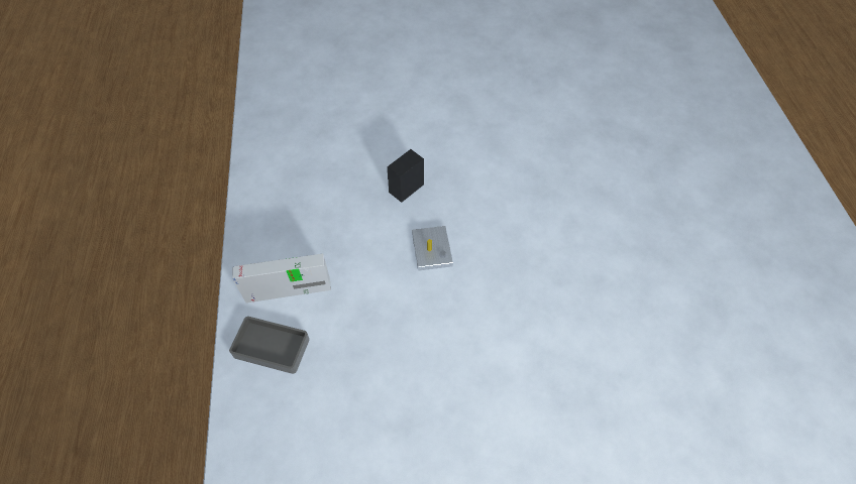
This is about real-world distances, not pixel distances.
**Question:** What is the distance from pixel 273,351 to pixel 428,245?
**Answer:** approximately 0.265m

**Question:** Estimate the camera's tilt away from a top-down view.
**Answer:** approximately 33 deg

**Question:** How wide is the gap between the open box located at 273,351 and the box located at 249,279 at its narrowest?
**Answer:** approximately 0.031m

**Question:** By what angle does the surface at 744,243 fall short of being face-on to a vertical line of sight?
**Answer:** approximately 0 deg

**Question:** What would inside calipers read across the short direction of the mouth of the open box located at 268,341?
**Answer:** approximately 0.051m

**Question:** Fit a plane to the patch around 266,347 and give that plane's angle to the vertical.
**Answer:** approximately 90 deg

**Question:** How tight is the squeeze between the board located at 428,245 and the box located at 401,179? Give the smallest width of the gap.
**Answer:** approximately 0.061m

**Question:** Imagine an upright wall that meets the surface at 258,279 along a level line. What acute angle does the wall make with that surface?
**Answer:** approximately 2 deg

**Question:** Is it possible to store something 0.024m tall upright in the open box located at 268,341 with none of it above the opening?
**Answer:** nope

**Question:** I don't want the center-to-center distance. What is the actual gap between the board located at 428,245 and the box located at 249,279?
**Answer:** approximately 0.130m

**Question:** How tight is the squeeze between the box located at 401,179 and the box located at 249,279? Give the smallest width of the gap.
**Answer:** approximately 0.173m

